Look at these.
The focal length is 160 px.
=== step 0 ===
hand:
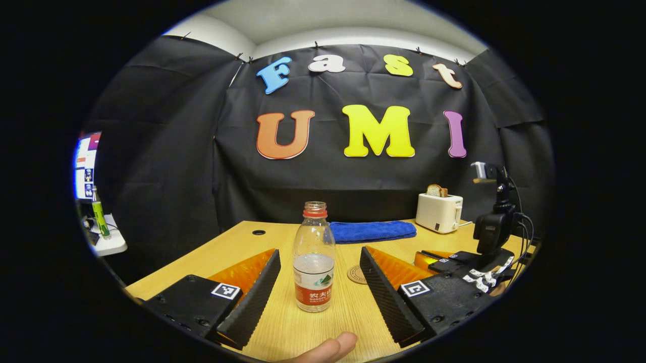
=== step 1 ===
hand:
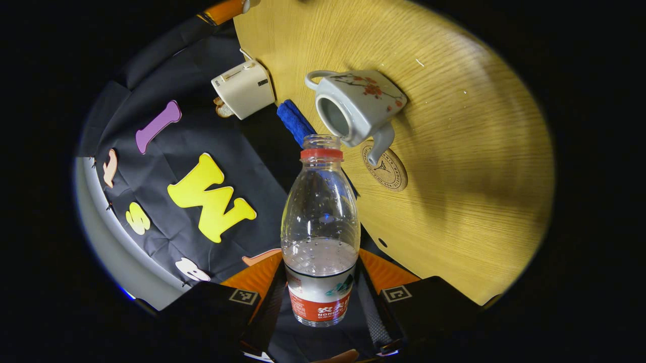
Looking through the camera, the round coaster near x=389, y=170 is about 9.5 inches away.
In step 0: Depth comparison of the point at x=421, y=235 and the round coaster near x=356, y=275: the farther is the point at x=421, y=235.
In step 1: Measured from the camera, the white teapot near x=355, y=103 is 3.7 inches away.
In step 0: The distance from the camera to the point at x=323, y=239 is 6.8 inches.
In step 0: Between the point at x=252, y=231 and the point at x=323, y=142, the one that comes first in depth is the point at x=252, y=231.
